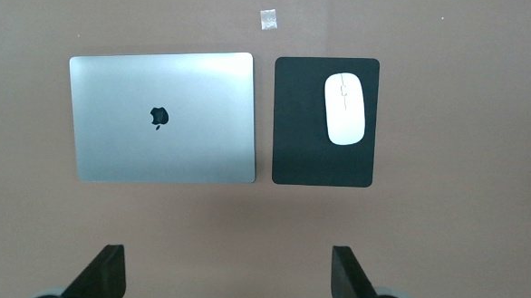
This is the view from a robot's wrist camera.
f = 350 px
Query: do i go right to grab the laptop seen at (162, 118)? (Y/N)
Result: N
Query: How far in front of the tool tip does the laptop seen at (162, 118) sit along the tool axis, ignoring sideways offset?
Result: 414 millimetres.
